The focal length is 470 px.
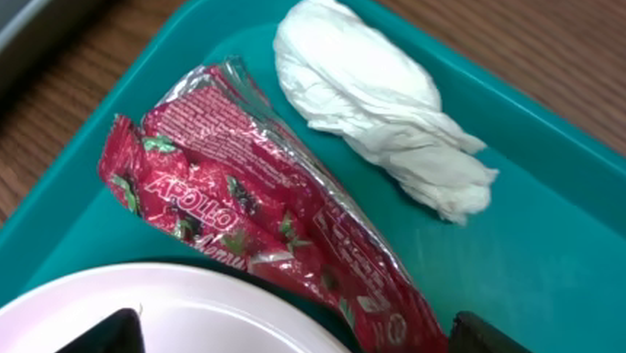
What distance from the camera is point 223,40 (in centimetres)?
18.5

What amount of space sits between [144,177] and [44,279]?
60 millimetres

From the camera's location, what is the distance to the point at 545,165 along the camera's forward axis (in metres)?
0.163

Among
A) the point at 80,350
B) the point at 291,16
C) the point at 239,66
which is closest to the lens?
the point at 80,350

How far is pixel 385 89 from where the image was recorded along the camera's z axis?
14.6cm

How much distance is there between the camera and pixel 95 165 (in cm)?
17.4

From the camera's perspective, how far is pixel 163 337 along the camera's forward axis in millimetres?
161

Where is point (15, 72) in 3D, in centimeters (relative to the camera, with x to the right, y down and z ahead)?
(-11.8, -4.1, 17.9)

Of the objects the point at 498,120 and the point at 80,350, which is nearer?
the point at 80,350

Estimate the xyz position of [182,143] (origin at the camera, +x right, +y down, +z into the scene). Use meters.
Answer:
(-0.045, -0.011, 0.160)

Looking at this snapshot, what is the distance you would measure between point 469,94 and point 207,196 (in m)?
0.096

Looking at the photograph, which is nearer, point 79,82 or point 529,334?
point 529,334

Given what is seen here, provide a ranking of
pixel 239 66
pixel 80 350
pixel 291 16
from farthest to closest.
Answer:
1. pixel 239 66
2. pixel 291 16
3. pixel 80 350

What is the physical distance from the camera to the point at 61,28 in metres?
0.182

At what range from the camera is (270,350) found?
0.155 meters

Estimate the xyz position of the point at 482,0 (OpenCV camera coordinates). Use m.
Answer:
(0.065, -0.067, 0.182)

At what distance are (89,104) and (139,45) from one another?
0.103ft

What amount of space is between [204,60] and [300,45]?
0.052 m

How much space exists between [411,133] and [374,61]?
0.081ft

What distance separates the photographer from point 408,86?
0.477ft

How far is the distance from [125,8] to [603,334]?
21.6 cm

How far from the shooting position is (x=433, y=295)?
16.4cm
